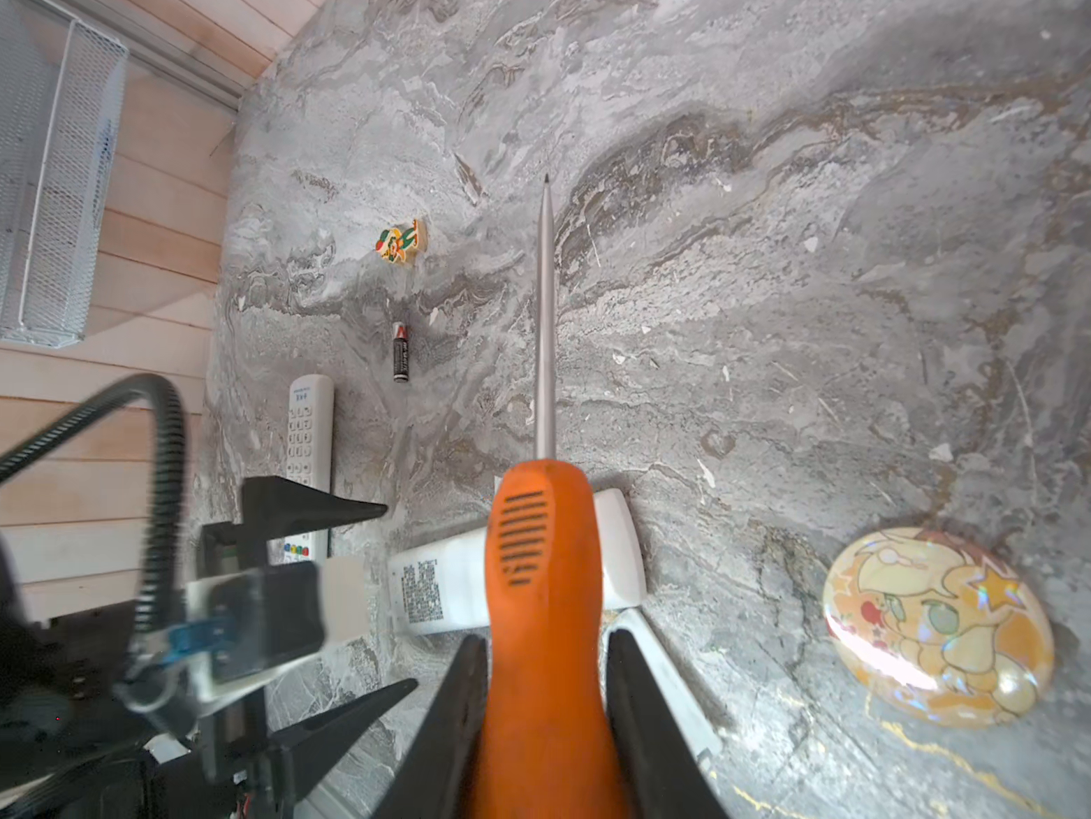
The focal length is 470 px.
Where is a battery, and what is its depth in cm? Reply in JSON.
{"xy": [400, 328], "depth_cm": 36.1}
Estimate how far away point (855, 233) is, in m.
0.182
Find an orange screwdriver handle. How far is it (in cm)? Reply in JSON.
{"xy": [550, 771], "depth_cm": 6.2}
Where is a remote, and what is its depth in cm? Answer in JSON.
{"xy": [312, 389], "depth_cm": 39.5}
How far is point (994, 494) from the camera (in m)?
0.150
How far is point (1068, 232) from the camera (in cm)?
14.6
